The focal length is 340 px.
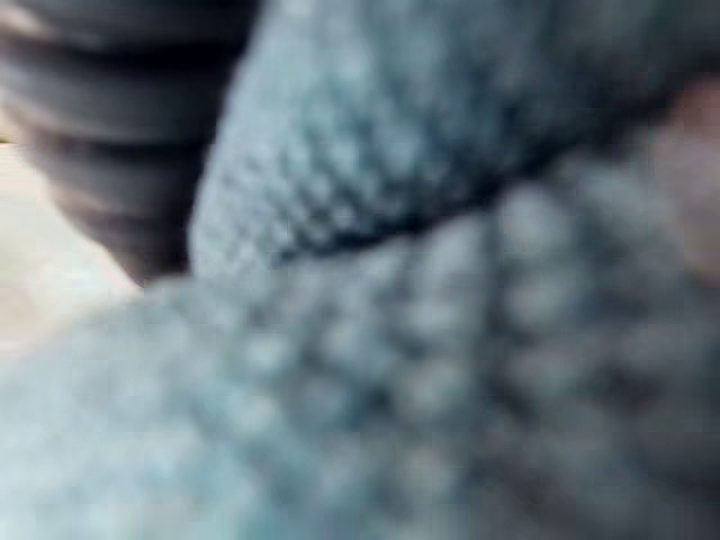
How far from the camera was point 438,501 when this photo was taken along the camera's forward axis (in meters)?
0.044

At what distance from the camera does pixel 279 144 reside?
0.074 m

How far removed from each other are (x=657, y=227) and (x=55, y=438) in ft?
0.363

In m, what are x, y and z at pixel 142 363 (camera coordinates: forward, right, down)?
(0.070, -0.043, 0.017)

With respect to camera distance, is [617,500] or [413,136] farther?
[413,136]

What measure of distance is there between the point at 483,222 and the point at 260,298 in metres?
0.046

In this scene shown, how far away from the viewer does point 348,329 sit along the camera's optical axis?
60mm

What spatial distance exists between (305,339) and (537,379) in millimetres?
37

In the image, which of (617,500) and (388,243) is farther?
(388,243)

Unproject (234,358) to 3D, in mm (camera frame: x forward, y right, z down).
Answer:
(64, -22, 14)

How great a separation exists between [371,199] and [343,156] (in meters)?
0.010

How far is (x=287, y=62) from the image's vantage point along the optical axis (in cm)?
6.6

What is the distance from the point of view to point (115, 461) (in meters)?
0.058

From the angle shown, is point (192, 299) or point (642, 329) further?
point (192, 299)

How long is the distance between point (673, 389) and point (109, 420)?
89mm

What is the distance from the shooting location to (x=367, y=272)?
0.210ft

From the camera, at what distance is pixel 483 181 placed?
2.59 inches

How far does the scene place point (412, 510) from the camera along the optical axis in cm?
4.4

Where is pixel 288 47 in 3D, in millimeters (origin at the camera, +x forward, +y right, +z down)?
(65, -12, -46)

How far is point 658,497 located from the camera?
0.123 feet
